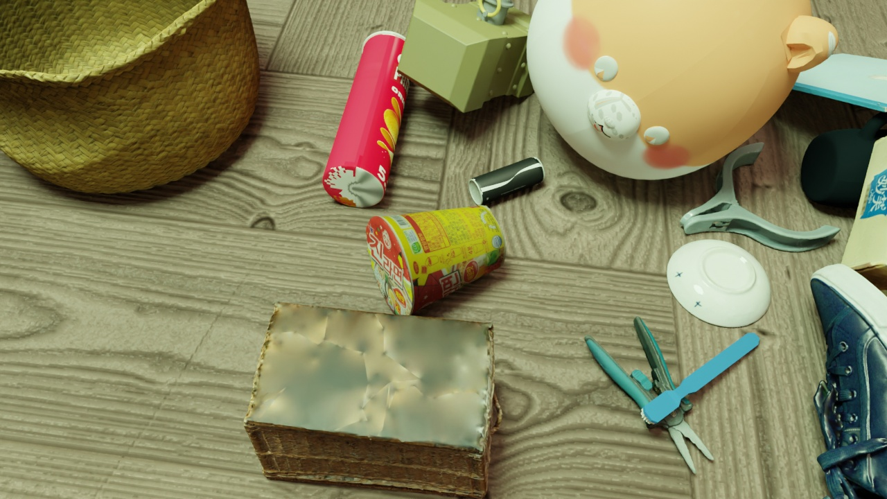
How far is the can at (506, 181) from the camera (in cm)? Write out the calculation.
Opposite edges: (469, 194), (543, 166)
Actual span across the view: about 8.7 cm
Span in the image = sqrt((543 - 469)^2 + (194 - 166)^2) = 79 px
Focal length: about 640 px
Distance = focal length * actual span / span in the image = 640 * 8.7 / 79 = 70.5 cm
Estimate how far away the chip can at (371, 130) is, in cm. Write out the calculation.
Opposite edges: (394, 32), (347, 205)
Actual span across the view: about 20.7 cm
Span in the image = sqrt((394 - 347)^2 + (205 - 32)^2) = 179 px
Distance = focal length * actual span / span in the image = 640 * 20.7 / 179 = 74.0 cm
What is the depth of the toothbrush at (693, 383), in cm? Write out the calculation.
Opposite edges: (644, 419), (757, 334)
Actual span across the view: about 12.7 cm
Span in the image = sqrt((757 - 644)^2 + (419 - 334)^2) = 141 px
Distance = focal length * actual span / span in the image = 640 * 12.7 / 141 = 57.6 cm
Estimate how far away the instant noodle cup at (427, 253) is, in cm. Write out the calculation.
Opposite edges: (367, 248), (505, 248)
Actual span across the view: about 13.3 cm
Span in the image = 505 - 367 = 138 px
Distance = focal length * actual span / span in the image = 640 * 13.3 / 138 = 61.7 cm
